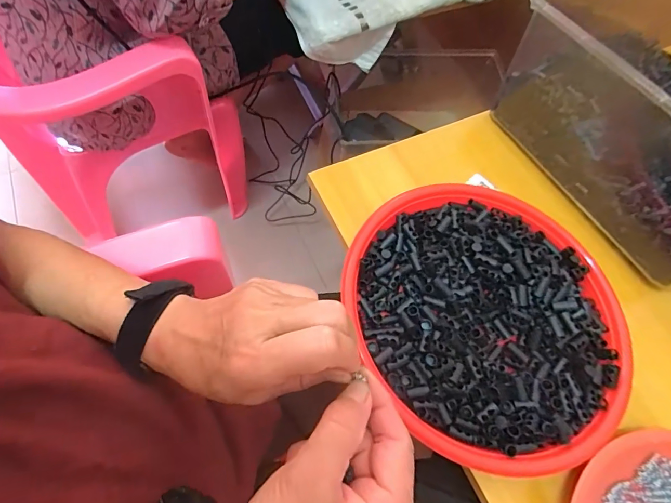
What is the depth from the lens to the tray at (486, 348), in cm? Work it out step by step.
Edges: (488, 189), (488, 473)
Physical size parallel to the image plane ≈ 25.2 cm
Size in pixels = 473 - 189 = 284 px
Focal length ≈ 400 px
Depth = focal length * physical size / size in pixels = 400 * 25.2 / 284 = 35.5 cm
